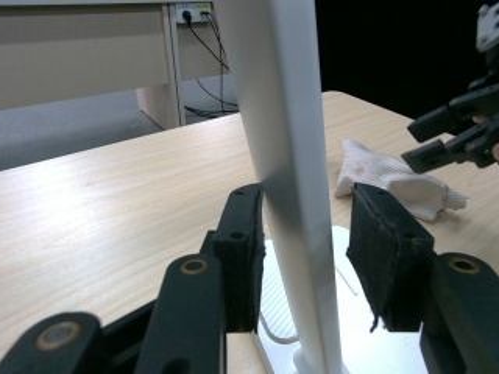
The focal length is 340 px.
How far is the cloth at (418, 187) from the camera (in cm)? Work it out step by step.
True size ≈ 13.2 cm
Edge pixels: (341, 167), (465, 200)
Apparent size = √((465 − 341)² + (200 − 167)²) = 128 px
Distance = focal length × true size ÷ apparent size = 340 × 13.2 ÷ 128 = 35.1 cm
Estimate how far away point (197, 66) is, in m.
1.69
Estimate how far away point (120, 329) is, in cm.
6.4
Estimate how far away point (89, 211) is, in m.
0.35
